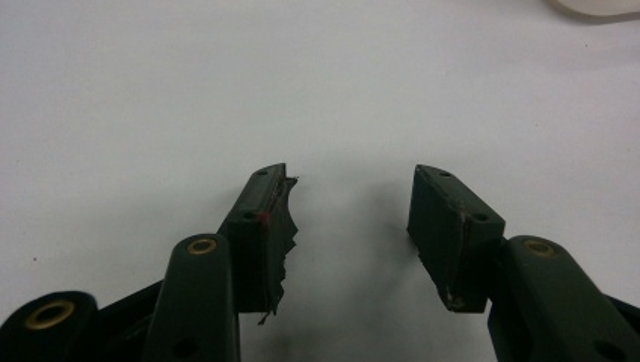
camera range to pixel [156, 74]: 6.0in
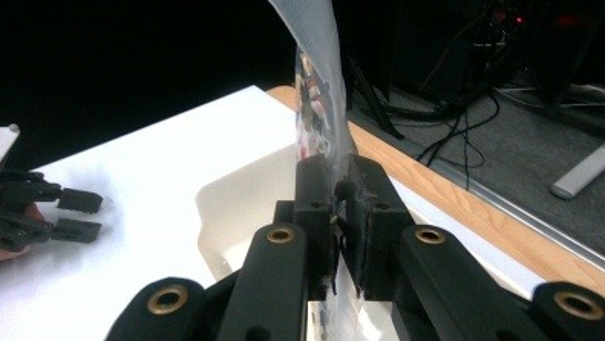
camera range to pixel [210, 77]: 48.1in
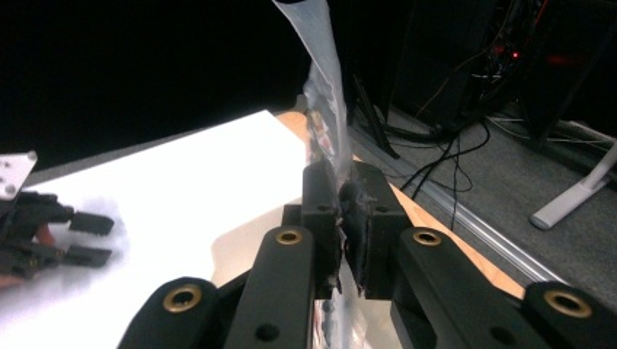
camera range to pixel [408, 154]: 59.4in
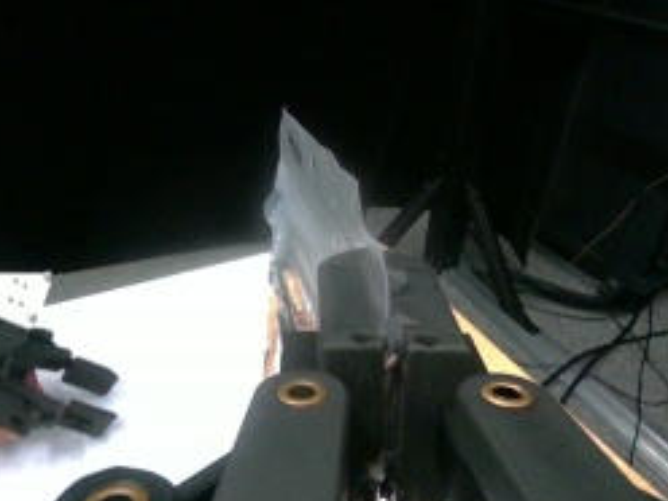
camera range to pixel [109, 224]: 52.4in
